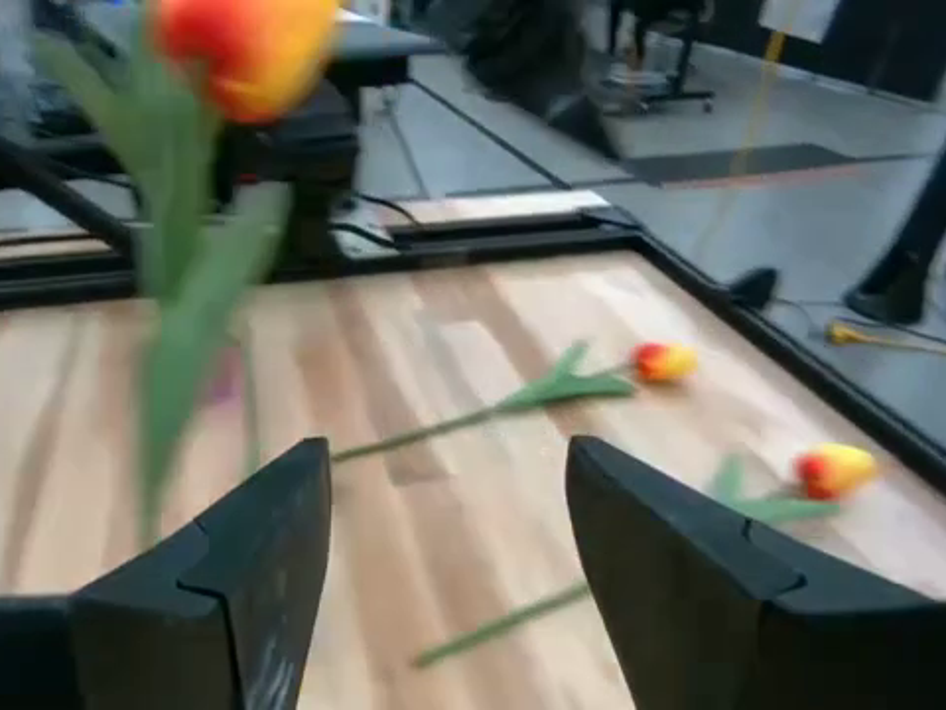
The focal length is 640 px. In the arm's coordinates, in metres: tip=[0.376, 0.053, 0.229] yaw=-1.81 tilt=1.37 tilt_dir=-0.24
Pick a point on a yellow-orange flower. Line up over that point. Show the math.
Yellow-orange flower: at (836, 466)
Spot straight below the gripper: below the image
Offset right in the image ≈ 0.272 m
Offset up in the image ≈ 0.227 m
Image right, in the arm's axes = (cos(yaw), sin(yaw)) = (cos(-1.81), sin(-1.81)) = (-0.237, -0.972)
Image up, in the arm's axes = (-sin(yaw), cos(yaw)) = (0.972, -0.237)
Move = offset right * image right + offset up * image up = 0.272 * (-0.237, -0.972) + 0.227 * (0.972, -0.237) = (0.156, -0.318) m
Target = tip + move = (0.376, 0.053) + (0.156, -0.318) = (0.532, -0.265) m
Length of the move = sqrt(0.156^2 + (-0.318)^2) = 0.354 m
Lined up before moving (within 0.02 m)? 0.354 >= 0.02, so no
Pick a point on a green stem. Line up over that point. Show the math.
Green stem: at (560, 600)
Spot straight below the gripper: below the image
Offset right in the image ≈ 0.081 m
Offset up in the image ≈ 0.147 m
Image right, in the arm's axes = (cos(yaw), sin(yaw)) = (cos(-1.81), sin(-1.81)) = (-0.237, -0.972)
Image up, in the arm's axes = (-sin(yaw), cos(yaw)) = (0.972, -0.237)
Move = offset right * image right + offset up * image up = 0.081 * (-0.237, -0.972) + 0.147 * (0.972, -0.237) = (0.124, -0.114) m
Target = tip + move = (0.376, 0.053) + (0.124, -0.114) = (0.500, -0.061) m
Length of the move = sqrt(0.124^2 + (-0.114)^2) = 0.168 m
Lined up before moving (within 0.02 m)? 0.168 >= 0.02, so no
